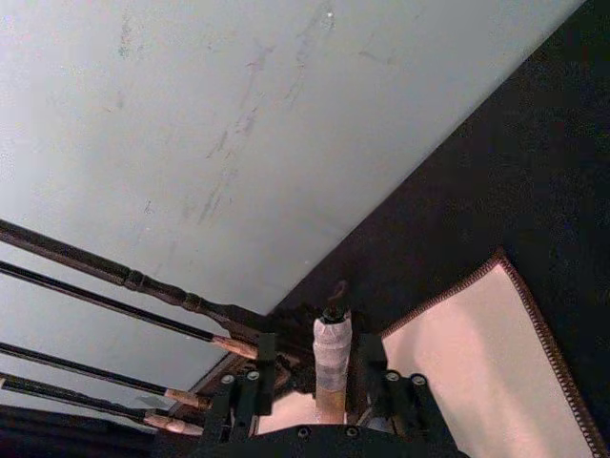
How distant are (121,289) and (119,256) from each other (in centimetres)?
8.2

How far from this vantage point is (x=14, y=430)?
0.887 metres

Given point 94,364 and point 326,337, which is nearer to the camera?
point 326,337

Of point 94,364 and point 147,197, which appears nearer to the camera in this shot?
point 147,197

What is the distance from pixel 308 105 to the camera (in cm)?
34.5

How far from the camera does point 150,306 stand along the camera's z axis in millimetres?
592

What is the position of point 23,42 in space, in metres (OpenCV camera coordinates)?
(-0.233, -0.156, 0.310)

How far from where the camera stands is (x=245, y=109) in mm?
349

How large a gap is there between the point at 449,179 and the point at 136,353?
64.5 cm

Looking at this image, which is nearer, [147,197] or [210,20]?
[210,20]

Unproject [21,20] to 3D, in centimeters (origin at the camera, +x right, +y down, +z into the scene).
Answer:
(-22.5, -16.7, 29.8)

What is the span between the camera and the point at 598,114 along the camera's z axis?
23.0 cm

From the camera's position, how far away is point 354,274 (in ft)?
1.331

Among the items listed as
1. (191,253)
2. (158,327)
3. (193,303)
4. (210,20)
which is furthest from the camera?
(158,327)

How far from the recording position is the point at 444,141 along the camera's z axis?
35.8 cm

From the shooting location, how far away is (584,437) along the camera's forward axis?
0.555 ft

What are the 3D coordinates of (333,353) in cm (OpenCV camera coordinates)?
(1.1, 4.7, 14.1)

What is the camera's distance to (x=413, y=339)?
0.948ft

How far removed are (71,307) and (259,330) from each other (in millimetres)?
472

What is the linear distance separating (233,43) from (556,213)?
26.9cm

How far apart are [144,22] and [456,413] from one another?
0.364m

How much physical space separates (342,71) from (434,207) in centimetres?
14.4

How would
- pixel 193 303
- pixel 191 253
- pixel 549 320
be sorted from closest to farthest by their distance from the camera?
pixel 549 320 → pixel 193 303 → pixel 191 253
